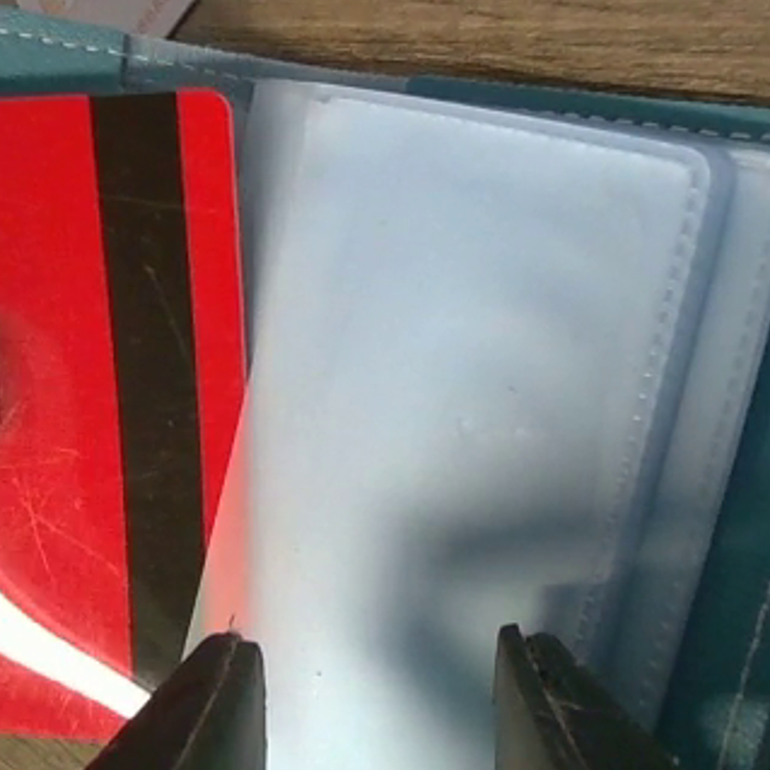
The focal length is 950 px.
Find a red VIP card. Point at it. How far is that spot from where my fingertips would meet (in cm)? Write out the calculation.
Where the fingertips would meet: pixel (380, 692), depth ≈ 9.5 cm
Red VIP card: pixel (61, 230), depth ≈ 11.6 cm
Forward = object depth − fingertip depth = 11.6 − 9.5 = 2.1 cm
Right of the fingertips ≈ -3.9 cm
Down from the fingertips ≈ -5.0 cm
Straight-line distance = √(forward² + right² + down²) = √(2.1² + (-3.9)² + (-5.0)²) = 6.7 cm
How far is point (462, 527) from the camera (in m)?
0.101
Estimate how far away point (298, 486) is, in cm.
11.4
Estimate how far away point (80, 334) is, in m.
0.120
